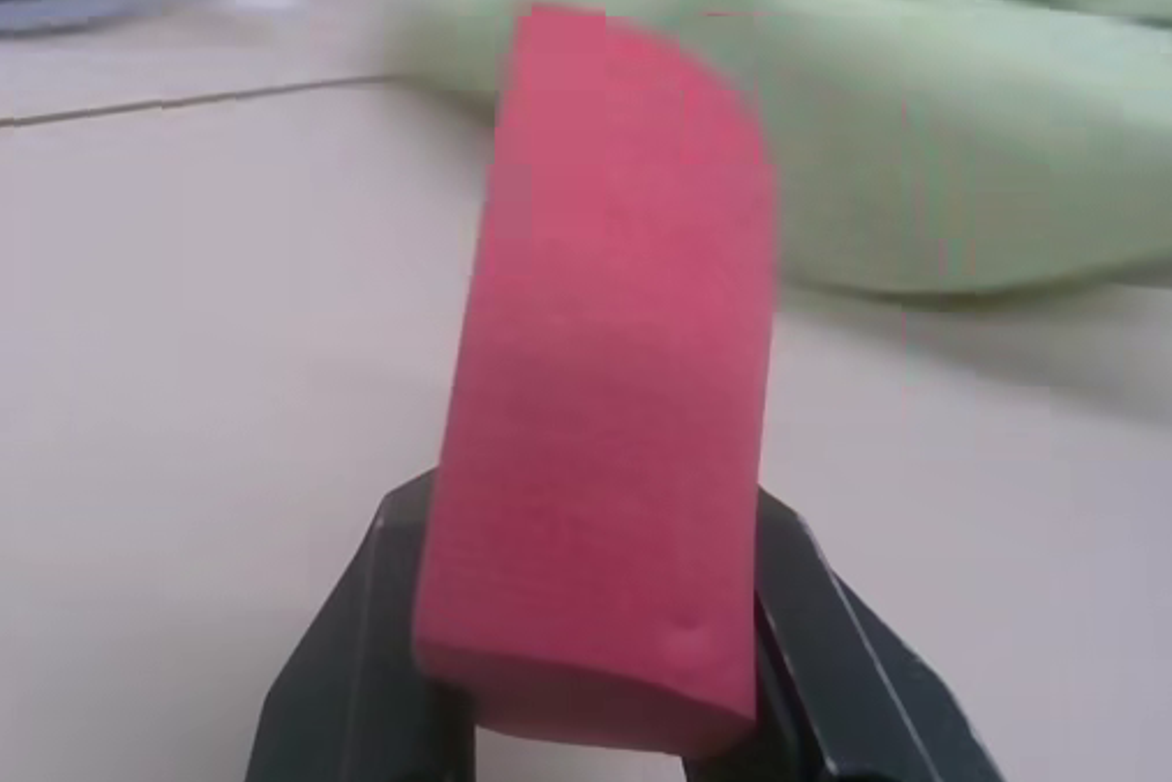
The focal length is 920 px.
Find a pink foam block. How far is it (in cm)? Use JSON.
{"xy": [583, 602], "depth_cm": 5.8}
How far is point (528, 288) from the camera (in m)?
0.066
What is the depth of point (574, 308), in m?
0.066
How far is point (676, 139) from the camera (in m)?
0.076
